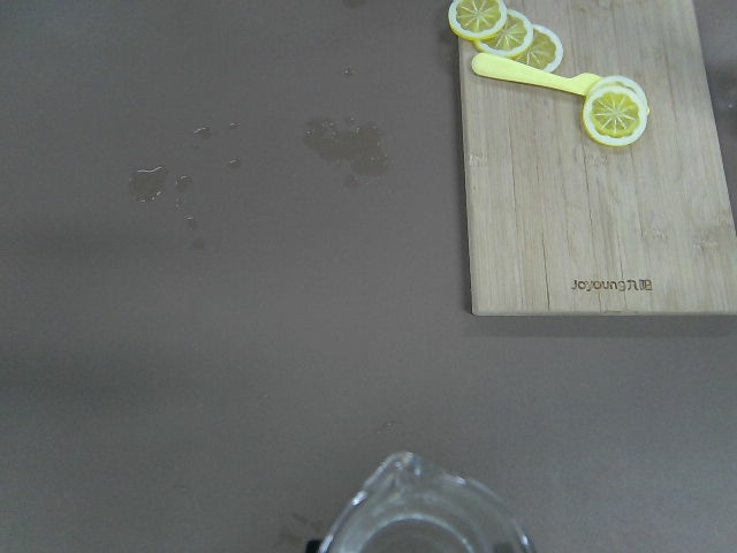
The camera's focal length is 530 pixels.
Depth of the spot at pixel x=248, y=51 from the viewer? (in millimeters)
545 mm
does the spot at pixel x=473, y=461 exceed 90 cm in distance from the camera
no
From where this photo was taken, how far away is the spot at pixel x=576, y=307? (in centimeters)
46.4 cm
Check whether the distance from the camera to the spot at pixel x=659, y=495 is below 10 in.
no
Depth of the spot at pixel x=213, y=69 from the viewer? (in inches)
21.3 in
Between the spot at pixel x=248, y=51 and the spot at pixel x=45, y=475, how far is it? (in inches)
17.1 in
